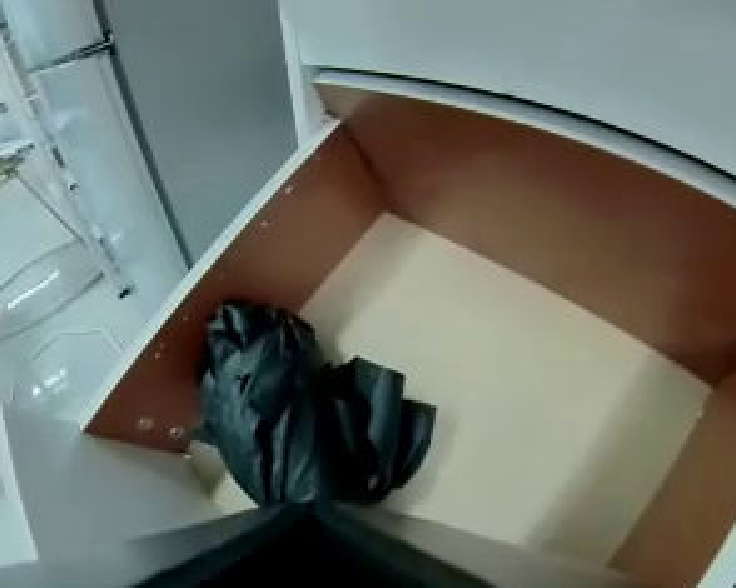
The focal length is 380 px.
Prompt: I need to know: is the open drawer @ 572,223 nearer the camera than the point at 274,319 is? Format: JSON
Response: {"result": true}

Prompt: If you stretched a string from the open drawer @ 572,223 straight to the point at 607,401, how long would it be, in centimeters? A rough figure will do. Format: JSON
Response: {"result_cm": 11}

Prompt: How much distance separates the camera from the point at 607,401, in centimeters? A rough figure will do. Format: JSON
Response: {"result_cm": 20}

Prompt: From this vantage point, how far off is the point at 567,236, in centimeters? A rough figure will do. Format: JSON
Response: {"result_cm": 19}

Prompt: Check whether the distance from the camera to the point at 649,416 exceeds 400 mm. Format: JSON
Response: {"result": false}

